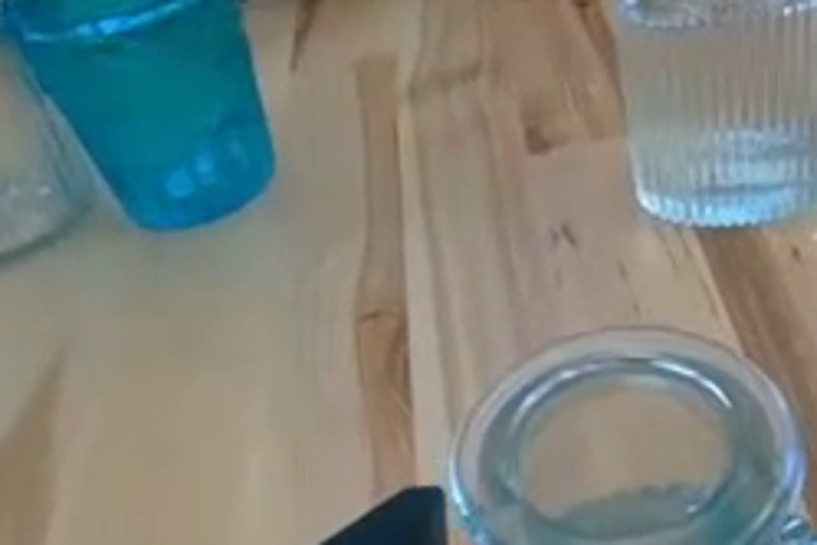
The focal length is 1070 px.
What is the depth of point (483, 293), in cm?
31.2
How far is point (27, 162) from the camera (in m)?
0.35
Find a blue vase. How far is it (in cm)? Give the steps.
Location: (123, 11)
Edges: (41, 83), (245, 35)
Size in pixels = √((245 - 41)² + (83 - 35)²) = 210 px
Actual size ≈ 6.3 cm
Distance = focal length × actual size / size in pixels = 1070 × 6.3 / 210 = 32.1 cm
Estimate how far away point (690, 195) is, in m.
0.32
